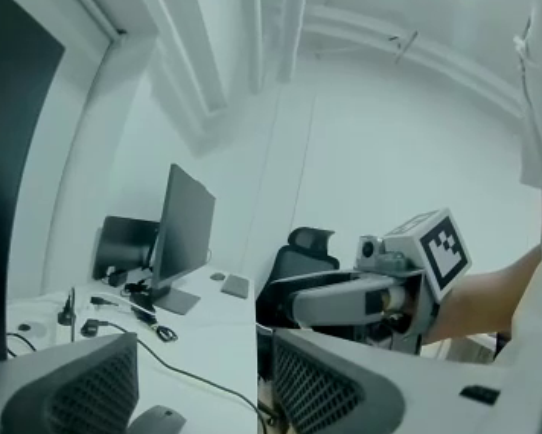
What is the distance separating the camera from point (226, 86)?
1.589 m

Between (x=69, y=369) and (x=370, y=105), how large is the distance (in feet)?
7.916

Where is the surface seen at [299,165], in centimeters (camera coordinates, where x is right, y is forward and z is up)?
(23.3, 186.7, 41.6)

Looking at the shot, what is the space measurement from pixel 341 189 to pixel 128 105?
1620mm

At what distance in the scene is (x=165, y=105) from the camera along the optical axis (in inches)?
39.57

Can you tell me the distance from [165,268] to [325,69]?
7.389 feet

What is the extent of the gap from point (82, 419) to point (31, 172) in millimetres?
866

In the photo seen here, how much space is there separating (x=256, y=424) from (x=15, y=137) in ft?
1.651

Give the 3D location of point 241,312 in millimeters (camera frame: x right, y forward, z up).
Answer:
(-108, 876, -387)

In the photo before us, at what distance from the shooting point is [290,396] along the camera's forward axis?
0.258ft

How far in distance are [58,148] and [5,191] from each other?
778 millimetres

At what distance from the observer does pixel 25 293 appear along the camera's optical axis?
494mm

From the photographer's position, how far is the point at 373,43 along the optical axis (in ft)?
5.536

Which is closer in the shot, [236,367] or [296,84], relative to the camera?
[236,367]

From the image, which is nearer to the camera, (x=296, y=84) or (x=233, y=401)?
(x=233, y=401)

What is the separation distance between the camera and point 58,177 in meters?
0.609

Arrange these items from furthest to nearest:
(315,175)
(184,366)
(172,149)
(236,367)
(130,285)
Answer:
(315,175) → (172,149) → (130,285) → (236,367) → (184,366)

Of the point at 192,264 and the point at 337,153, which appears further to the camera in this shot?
the point at 337,153

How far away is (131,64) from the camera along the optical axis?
0.713m

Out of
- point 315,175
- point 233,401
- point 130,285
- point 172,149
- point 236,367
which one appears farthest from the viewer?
point 315,175

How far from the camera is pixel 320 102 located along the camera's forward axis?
6.389 feet

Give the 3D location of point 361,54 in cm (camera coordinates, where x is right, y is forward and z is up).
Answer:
(97.4, 204.2, 159.7)

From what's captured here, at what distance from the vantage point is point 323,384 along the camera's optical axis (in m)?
0.065
